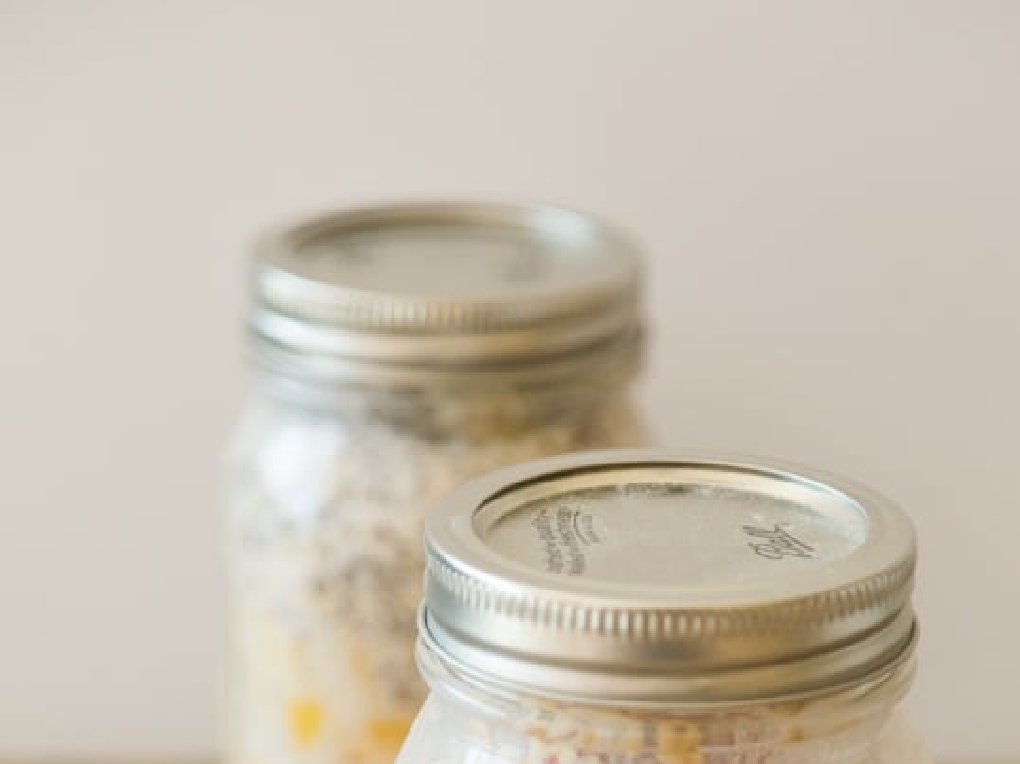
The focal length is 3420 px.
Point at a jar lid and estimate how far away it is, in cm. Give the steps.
Location: (668, 581)
Edges: (429, 577), (910, 584)
Span in pixels = √((910 − 429)² + (584 − 577)²) = 481 px
Physical span ≈ 6.9 cm
Depth = focal length × physical span / span in pixels = 3420 × 6.9 / 481 = 49.1 cm
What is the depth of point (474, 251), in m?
0.66
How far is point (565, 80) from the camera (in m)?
0.69
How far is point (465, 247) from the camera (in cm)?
66.5
